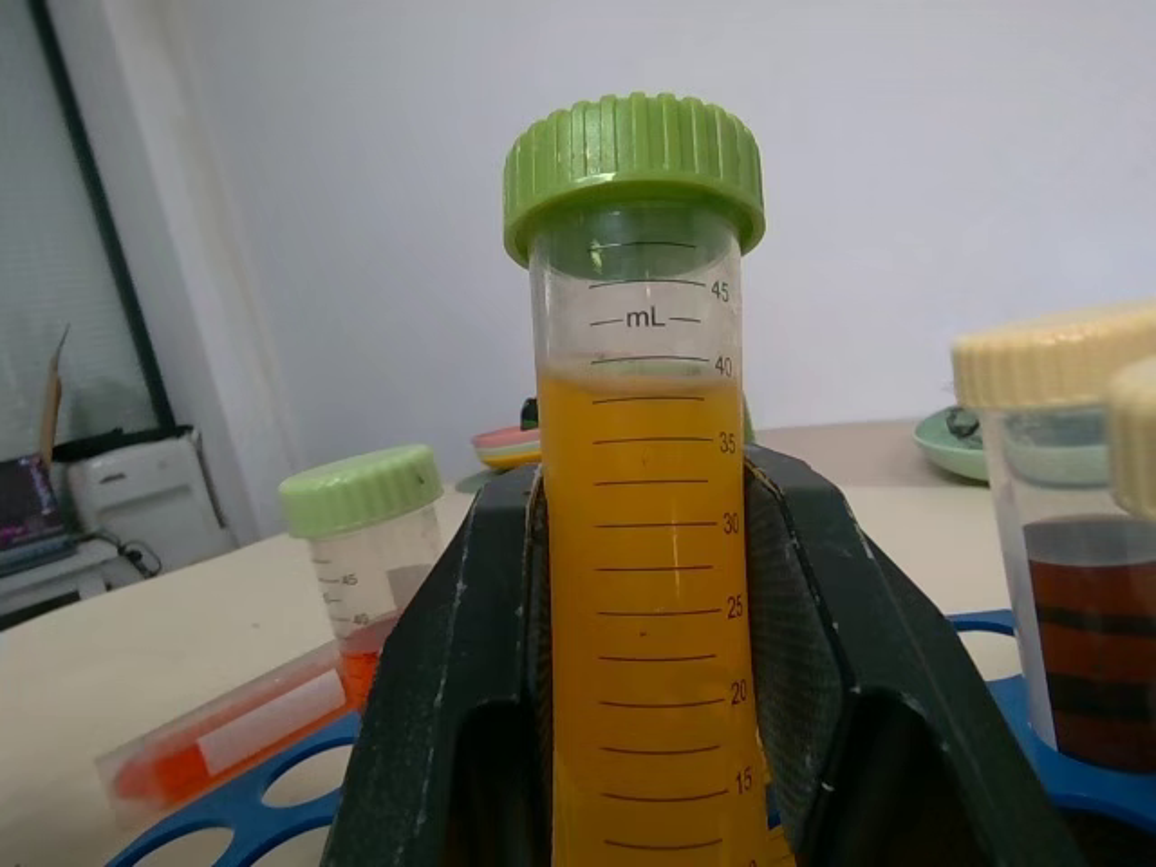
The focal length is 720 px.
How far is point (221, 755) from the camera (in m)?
0.26
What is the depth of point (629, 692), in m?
0.08
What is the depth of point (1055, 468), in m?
0.12
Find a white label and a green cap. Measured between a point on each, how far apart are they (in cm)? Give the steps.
White label: at (318, 696), depth ≈ 28.7 cm
Green cap: at (636, 145), depth ≈ 7.8 cm
Offset in the image plane ≈ 17.7 cm
Depth offset = 28.7 − 7.8 = 20.9 cm
Straight-line distance = √(offset in the image plane² + depth offset²) = √(17.7² + 20.9²) = 27.4 cm
